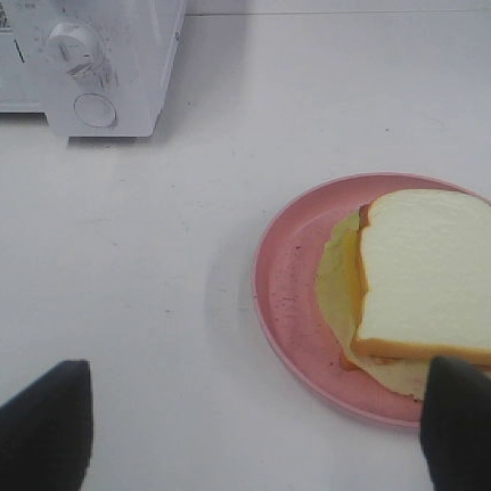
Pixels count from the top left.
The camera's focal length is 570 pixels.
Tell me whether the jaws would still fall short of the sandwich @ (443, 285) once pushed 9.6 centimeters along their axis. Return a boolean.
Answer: True
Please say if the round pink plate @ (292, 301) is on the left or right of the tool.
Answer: Right
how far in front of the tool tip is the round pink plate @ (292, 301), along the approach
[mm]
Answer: 276 millimeters
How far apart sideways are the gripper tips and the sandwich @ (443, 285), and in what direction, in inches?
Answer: Right 4.9 inches
